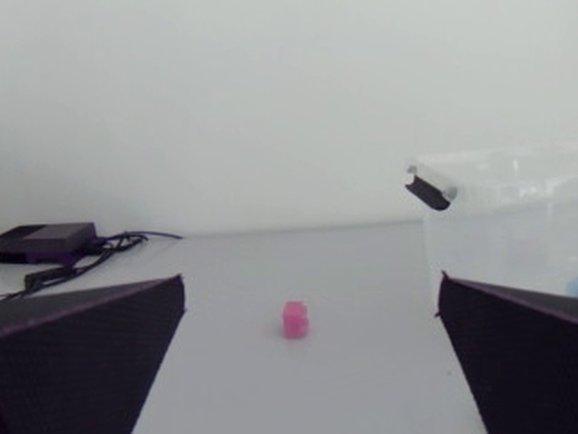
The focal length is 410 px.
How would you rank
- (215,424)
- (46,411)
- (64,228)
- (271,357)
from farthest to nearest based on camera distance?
(64,228), (271,357), (215,424), (46,411)

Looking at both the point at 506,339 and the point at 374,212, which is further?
the point at 374,212

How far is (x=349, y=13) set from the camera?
68.9 centimetres

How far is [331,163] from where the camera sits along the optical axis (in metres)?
0.78

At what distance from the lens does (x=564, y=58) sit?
664 millimetres

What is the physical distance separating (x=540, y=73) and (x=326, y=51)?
1.464 ft

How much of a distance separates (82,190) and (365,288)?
665 mm

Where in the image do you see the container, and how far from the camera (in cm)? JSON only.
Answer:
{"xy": [542, 196], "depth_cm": 27.4}

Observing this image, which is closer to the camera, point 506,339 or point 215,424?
point 506,339

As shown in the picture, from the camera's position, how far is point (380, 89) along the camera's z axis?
0.73 metres

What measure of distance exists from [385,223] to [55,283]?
636mm

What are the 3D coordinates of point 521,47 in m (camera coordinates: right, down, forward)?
(0.462, -0.330, 0.671)

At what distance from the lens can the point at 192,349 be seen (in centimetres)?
43.3

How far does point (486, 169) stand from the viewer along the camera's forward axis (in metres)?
0.45

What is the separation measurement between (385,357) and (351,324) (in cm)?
7.6

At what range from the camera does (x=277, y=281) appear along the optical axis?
59.6 cm

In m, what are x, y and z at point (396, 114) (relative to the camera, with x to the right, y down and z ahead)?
(0.203, -0.192, 0.738)

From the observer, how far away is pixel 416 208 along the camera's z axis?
0.79 m

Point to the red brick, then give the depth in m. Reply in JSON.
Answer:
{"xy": [297, 320], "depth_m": 0.435}
